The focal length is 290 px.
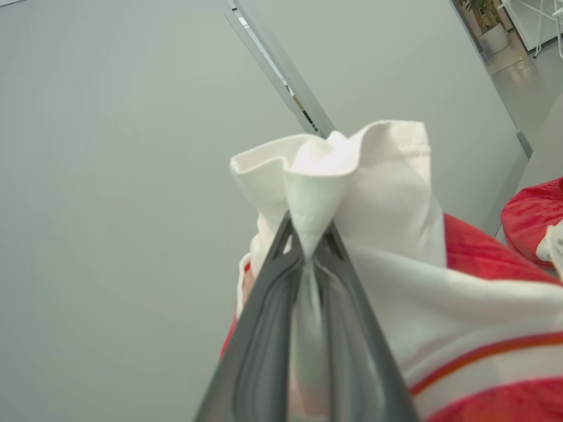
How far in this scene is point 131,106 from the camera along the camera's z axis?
552 mm

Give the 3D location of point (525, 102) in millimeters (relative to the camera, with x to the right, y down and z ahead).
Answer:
(1897, -849, 2080)

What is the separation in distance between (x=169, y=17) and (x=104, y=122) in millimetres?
283

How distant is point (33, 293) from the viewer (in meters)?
0.436

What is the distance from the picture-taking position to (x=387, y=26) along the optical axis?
35.51 inches

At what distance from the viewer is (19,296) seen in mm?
427

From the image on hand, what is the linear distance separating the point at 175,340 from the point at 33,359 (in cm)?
20.4

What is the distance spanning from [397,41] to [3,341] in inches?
46.61

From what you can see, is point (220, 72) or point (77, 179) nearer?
point (77, 179)

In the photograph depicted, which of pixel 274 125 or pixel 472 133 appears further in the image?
pixel 472 133

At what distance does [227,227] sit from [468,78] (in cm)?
109.0

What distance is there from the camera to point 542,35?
106.82 inches

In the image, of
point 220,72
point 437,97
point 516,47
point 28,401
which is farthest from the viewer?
point 516,47

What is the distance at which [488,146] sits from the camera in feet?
3.374

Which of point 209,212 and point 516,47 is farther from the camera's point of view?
point 516,47

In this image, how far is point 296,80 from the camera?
72.5cm

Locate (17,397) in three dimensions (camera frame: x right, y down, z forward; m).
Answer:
(-0.388, 0.273, 0.403)

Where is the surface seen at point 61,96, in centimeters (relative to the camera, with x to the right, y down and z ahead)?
(-37.7, -19.7, 50.4)

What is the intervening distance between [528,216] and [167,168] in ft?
2.147

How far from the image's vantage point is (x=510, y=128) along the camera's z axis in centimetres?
111.5

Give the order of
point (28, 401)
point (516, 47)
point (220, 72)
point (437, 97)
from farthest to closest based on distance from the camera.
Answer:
point (516, 47)
point (437, 97)
point (220, 72)
point (28, 401)

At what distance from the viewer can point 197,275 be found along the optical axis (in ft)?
1.794

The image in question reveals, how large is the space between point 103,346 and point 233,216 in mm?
313
